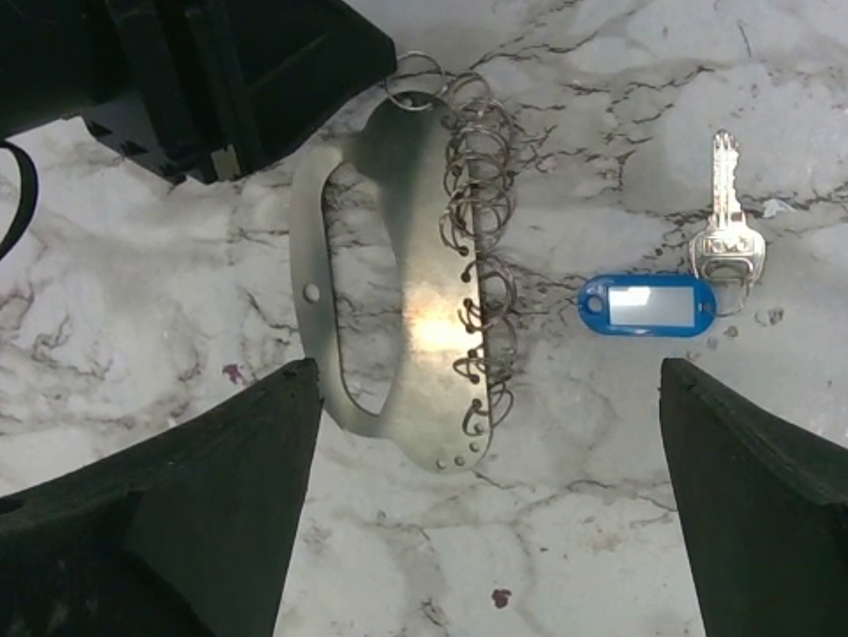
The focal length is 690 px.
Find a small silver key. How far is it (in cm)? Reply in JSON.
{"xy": [728, 251], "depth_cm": 23.7}
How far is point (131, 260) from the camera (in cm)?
31.7
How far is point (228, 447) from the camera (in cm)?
10.1
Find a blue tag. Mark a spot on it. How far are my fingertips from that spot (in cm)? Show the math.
Where the fingertips would meet: at (485, 378), depth ≈ 14.9 cm
Blue tag: at (619, 304), depth ≈ 24.9 cm
Ahead = object depth - fingertip depth = 24.9 - 14.9 = 10.0 cm
Right of the fingertips ≈ 4.4 cm
Down from the fingertips ≈ -1.3 cm
Distance = √(ahead² + right² + down²) = √(10.0² + 4.4² + (-1.3)²) = 11.0 cm
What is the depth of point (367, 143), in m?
0.273
